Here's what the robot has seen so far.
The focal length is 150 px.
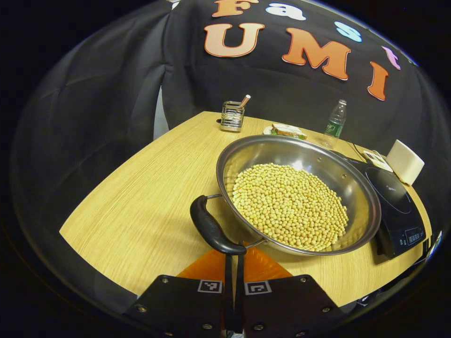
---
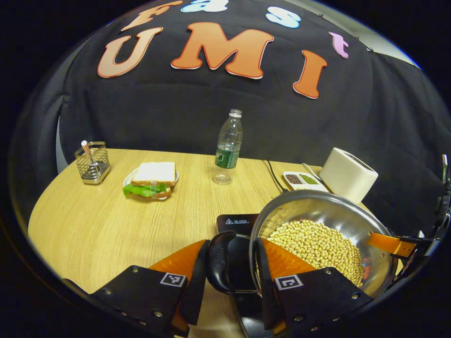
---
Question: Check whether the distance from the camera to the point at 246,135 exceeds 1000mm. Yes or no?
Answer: No.

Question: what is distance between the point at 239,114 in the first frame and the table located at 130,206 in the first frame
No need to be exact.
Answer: I'd say 415mm.

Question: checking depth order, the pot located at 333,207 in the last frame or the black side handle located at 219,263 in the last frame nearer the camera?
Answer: I'd say the black side handle.

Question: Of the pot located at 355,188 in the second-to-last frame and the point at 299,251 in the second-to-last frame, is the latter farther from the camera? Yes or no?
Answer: No.

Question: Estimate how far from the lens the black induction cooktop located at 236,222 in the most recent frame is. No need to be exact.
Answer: Approximately 235mm.

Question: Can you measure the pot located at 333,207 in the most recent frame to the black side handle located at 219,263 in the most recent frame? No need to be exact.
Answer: Close to 262mm.

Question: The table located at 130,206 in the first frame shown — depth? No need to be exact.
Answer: Somewhere near 204mm.

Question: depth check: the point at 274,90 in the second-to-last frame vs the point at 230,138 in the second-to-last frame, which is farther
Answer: The point at 274,90 in the second-to-last frame, it's more distant.

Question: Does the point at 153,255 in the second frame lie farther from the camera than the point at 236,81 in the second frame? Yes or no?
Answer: No.

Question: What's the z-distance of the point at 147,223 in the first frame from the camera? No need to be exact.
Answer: Roughly 186mm from the viewpoint.

